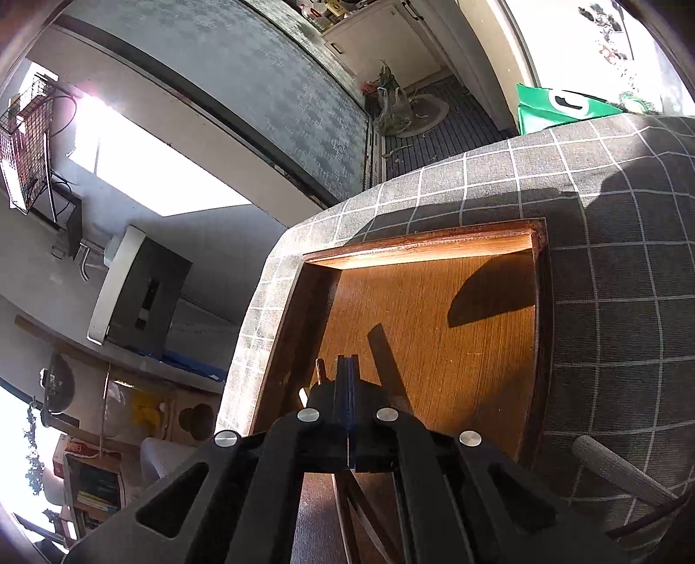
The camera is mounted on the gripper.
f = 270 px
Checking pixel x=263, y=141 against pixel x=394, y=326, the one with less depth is pixel x=394, y=326.
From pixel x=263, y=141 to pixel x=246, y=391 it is 650 millimetres.
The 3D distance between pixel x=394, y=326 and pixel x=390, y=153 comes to 1317 millimetres.
